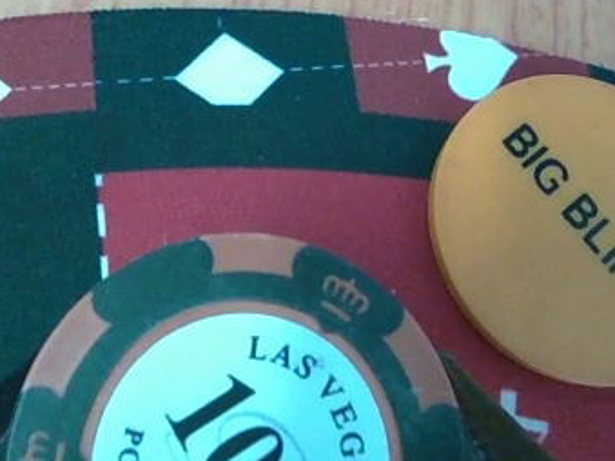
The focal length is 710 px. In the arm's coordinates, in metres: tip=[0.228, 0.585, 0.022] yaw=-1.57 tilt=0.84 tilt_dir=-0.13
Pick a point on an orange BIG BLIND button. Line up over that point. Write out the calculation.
Orange BIG BLIND button: pixel (581, 236)
Going straight down, the gripper lands at: (251, 371)
Gap right in the picture ≈ 0.051 m
Gap up in the picture ≈ 0.020 m
Picture right, in the arm's axes = (cos(yaw), sin(yaw)) = (cos(-1.57), sin(-1.57)) = (0.001, -1.000)
Picture up, in the arm's axes = (-sin(yaw), cos(yaw)) = (1.000, 0.001)
Move = gap right × picture right + gap up × picture up = 0.051 × (0.001, -1.000) + 0.020 × (1.000, 0.001) = (0.020, -0.051) m
New position = tip + move = (0.228, 0.585) + (0.020, -0.051) = (0.248, 0.534) m
Distance to move = √(0.020² + (-0.051)²) = 0.055 m
Lined up before moving (within 0.02 m)? 0.055 ≥ 0.02, so no
